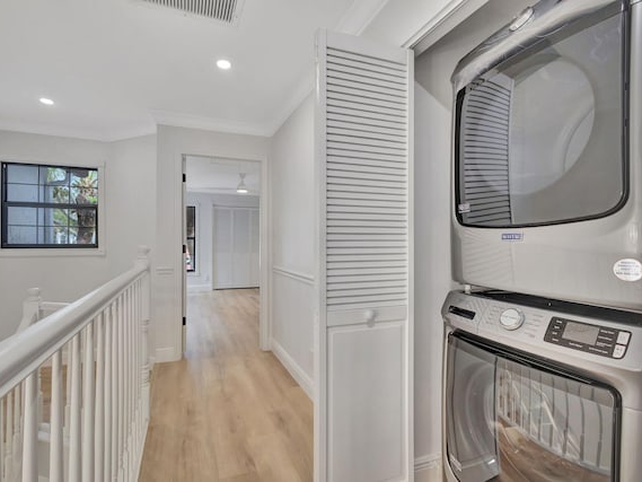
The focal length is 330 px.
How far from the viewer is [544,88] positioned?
99cm

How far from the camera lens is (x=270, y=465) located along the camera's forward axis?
1.77m

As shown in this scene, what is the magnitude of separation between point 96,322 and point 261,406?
1.67 metres

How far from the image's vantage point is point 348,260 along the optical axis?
1.35 metres

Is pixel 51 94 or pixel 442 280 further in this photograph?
pixel 51 94

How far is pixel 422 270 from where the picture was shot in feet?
5.03

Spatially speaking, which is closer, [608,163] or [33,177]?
[608,163]

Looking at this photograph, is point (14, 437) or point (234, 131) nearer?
point (14, 437)

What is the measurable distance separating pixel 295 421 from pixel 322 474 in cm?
94

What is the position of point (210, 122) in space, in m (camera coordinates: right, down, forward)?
(-1.10, -1.18, 3.27)

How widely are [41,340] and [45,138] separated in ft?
12.9

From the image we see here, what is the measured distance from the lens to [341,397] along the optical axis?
4.42ft

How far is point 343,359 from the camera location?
4.45ft

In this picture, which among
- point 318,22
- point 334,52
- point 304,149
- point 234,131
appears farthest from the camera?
point 234,131

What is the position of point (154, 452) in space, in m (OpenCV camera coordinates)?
(-0.95, 1.19, 1.85)

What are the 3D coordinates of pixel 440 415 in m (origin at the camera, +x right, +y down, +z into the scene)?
(0.55, 0.81, 1.56)

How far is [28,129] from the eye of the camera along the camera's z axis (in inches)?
132

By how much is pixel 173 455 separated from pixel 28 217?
321 cm

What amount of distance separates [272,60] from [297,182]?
0.91 meters

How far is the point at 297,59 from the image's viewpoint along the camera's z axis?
2216mm

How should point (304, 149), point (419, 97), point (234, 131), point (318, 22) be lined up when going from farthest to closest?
point (234, 131), point (304, 149), point (318, 22), point (419, 97)

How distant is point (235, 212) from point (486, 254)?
7.21m

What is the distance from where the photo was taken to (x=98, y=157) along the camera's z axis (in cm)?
359
